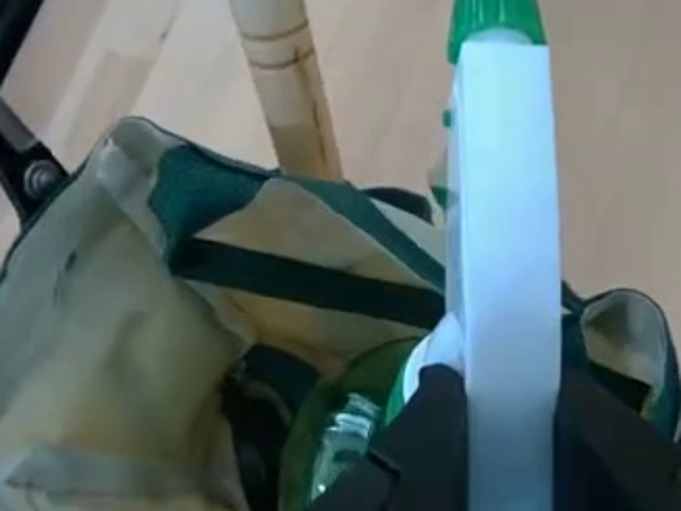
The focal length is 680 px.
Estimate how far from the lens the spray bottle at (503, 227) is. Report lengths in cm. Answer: Around 9.2 cm.
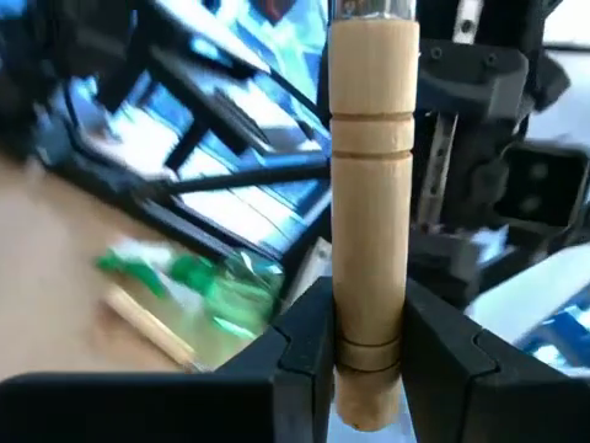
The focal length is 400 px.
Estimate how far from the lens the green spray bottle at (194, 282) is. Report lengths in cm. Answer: Around 42.9 cm.
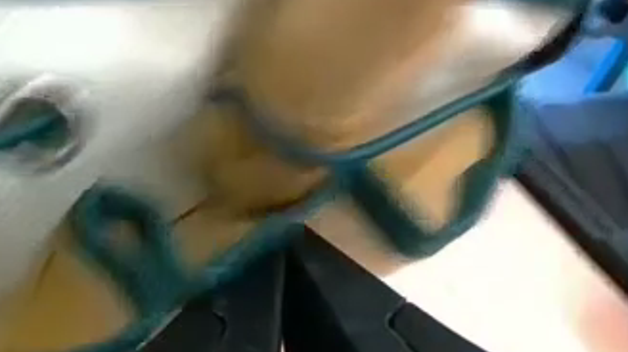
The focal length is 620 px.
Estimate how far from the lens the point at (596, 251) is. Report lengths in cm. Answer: Around 29.6 cm.
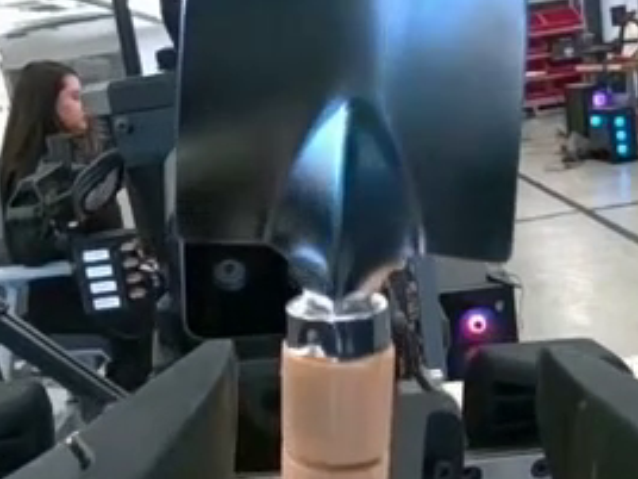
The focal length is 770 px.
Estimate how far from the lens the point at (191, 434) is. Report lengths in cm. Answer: Around 8.1 cm.
